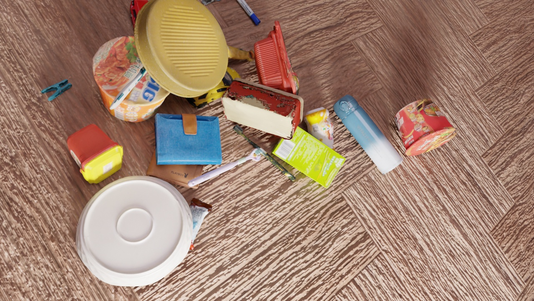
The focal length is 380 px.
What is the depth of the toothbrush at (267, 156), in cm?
87.6
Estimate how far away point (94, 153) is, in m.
0.666
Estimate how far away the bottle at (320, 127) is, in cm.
93.0
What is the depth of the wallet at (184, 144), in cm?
77.8
